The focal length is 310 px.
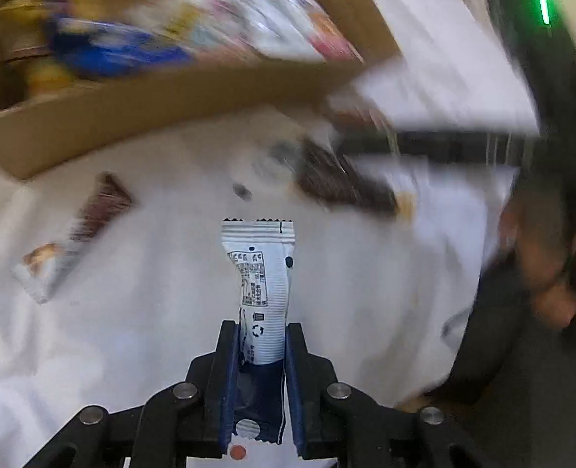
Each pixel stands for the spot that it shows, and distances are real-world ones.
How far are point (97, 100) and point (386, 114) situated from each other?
25.3 cm

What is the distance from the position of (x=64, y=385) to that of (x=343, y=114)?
0.292m

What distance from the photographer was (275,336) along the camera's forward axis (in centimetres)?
10.4

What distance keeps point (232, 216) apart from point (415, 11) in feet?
1.439

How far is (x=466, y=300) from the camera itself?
0.885 feet

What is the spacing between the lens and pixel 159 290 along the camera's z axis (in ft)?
0.548

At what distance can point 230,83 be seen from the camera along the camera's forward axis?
166mm

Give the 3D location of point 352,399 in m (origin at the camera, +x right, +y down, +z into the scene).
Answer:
(0.018, 0.044, 0.073)

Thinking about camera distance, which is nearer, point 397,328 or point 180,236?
point 180,236

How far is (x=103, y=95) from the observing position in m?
0.115

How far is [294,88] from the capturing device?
210mm

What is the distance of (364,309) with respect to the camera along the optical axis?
0.214 metres

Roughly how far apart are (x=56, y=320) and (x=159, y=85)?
144 millimetres

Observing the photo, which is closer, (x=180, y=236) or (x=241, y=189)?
(x=180, y=236)

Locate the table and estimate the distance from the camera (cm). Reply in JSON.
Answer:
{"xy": [138, 334], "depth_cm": 15.5}

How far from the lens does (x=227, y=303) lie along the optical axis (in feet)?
0.592

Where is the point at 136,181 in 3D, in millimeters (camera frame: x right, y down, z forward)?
(-96, -35, 178)

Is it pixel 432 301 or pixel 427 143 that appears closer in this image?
pixel 427 143
